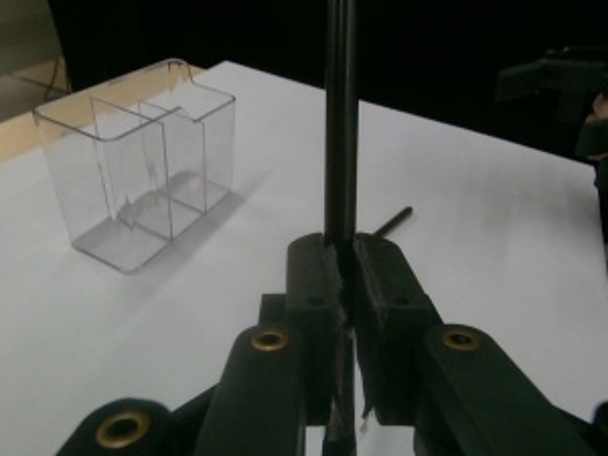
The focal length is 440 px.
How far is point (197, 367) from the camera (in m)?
0.249
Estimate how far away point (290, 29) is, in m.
1.023
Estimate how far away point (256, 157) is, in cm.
43.5
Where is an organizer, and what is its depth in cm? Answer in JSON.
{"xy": [138, 134], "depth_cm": 24.9}
